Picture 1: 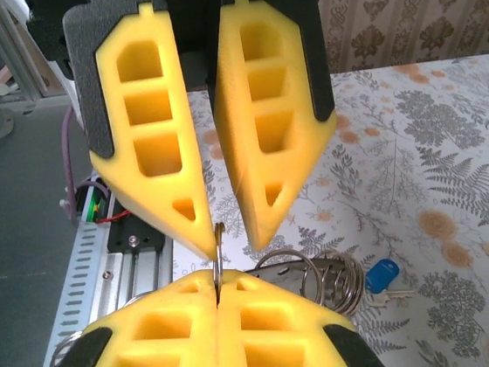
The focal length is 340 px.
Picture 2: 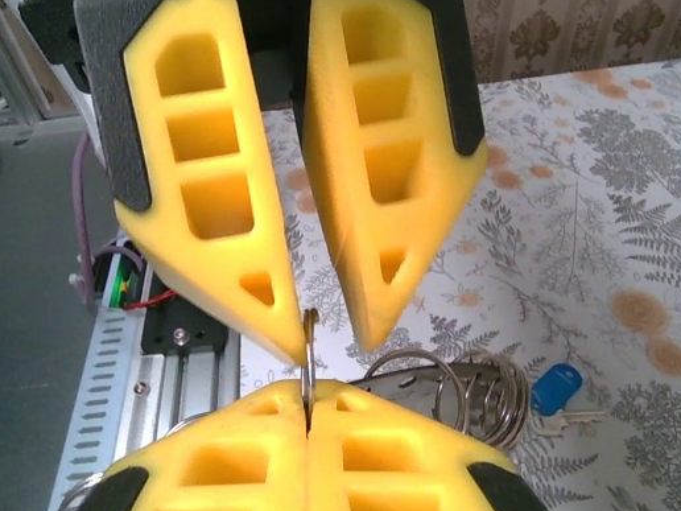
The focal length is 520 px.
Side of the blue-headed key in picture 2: right.
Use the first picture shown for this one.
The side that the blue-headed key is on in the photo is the right.
